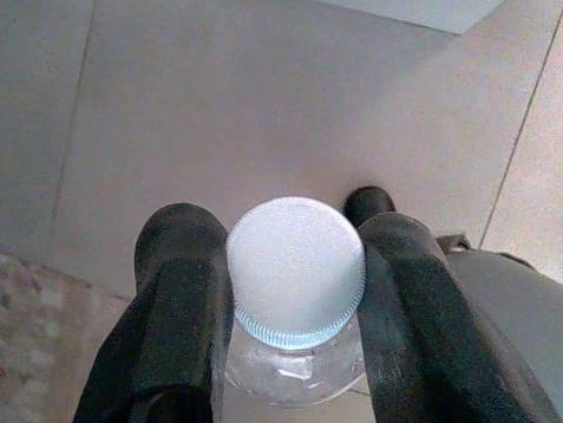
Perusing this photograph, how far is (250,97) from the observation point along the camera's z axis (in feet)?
2.028

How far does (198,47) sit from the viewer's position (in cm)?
61.4

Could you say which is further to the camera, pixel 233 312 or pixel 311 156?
pixel 311 156

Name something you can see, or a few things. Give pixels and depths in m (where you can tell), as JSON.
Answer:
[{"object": "clear plastic bottle", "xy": [295, 346]}, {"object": "white screw cap", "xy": [298, 269], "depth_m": 0.090}]

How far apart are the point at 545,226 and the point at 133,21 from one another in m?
0.589

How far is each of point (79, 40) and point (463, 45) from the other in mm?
494

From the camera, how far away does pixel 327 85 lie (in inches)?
23.91

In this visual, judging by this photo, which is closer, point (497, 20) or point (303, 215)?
point (303, 215)

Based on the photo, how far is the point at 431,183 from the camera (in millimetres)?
617

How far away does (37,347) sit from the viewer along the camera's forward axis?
69.2 centimetres

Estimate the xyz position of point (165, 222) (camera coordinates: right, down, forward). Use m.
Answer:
(-0.024, 0.002, 0.098)

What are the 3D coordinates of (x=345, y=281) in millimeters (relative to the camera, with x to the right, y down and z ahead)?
(12, 13, 90)

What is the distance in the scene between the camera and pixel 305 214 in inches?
3.66

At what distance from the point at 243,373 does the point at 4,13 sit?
707 millimetres

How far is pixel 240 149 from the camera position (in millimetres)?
631

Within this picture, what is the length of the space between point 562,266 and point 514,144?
166 millimetres

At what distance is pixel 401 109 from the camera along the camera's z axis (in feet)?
1.996
